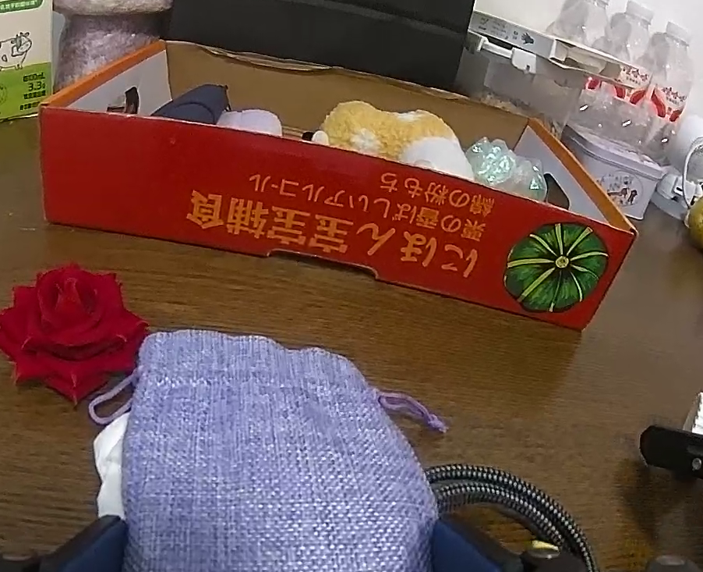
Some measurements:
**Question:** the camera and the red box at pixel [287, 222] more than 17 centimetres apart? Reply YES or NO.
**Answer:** YES.

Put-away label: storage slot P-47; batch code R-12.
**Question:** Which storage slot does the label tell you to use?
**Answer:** Slot P-47.

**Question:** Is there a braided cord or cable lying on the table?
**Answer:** Yes, there is.

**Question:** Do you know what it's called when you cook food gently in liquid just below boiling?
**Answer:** Simmering.

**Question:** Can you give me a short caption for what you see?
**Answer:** A drawstring pouch, a red rose and an open box of soft toys and other items sit on a dark wooden table.

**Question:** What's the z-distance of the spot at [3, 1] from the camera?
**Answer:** 37.5 centimetres.

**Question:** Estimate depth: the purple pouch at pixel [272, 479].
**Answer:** 14.0 centimetres.

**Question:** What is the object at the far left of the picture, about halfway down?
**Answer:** It's a red flower that looks like a rose.

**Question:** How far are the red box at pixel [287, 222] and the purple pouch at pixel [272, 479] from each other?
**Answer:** 17.8 centimetres.

